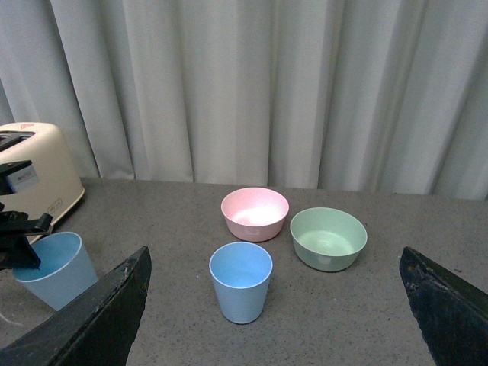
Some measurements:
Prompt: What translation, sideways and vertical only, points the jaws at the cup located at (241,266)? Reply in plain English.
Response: Move 1.3cm to the left and 23.1cm down to align with the cup located at (241,266).

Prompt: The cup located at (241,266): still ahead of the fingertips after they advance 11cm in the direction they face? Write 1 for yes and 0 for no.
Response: 1

